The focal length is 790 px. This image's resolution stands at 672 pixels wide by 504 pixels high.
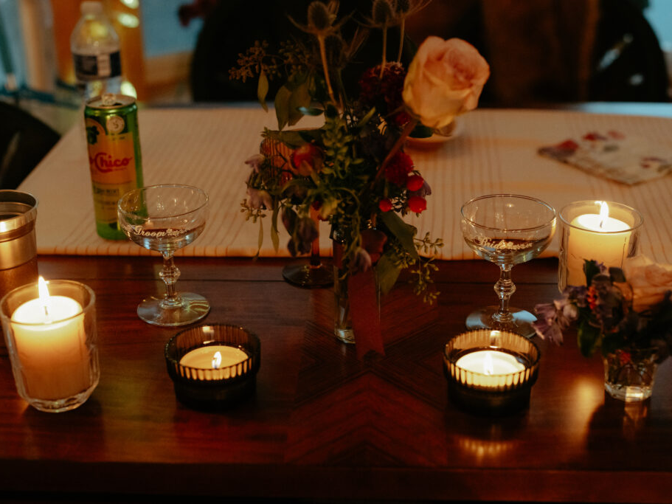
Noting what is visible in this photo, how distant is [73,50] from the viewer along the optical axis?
5.43 ft

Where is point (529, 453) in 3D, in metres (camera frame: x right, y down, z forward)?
(0.18, 0.19, 0.75)

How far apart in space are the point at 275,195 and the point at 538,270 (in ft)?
1.50

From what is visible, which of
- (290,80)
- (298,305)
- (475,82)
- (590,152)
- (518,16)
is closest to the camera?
(475,82)

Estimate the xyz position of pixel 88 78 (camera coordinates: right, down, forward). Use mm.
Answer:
(-496, -348, 1580)

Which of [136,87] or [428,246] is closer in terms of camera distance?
[428,246]

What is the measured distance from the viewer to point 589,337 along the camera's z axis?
2.60ft

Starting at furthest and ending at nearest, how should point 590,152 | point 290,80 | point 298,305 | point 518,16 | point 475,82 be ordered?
point 518,16 > point 590,152 > point 298,305 > point 290,80 > point 475,82

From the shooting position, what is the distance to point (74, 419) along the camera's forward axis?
2.61ft

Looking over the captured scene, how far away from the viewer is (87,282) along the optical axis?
108cm

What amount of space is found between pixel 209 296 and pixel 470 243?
0.35m

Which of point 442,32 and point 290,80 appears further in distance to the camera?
point 442,32

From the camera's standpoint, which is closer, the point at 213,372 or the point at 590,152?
the point at 213,372

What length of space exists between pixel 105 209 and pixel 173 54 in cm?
241

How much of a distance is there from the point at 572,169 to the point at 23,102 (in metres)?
1.63

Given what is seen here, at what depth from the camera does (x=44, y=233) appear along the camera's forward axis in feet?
3.95

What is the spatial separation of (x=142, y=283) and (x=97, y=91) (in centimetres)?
91

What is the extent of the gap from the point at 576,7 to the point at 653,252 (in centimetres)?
157

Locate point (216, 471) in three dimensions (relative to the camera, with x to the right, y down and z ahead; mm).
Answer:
(-111, 204, 735)

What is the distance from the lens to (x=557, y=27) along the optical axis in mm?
2579

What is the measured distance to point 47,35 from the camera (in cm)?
257

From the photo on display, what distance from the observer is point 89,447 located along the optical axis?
2.48 ft

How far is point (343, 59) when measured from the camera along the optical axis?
2.52 feet
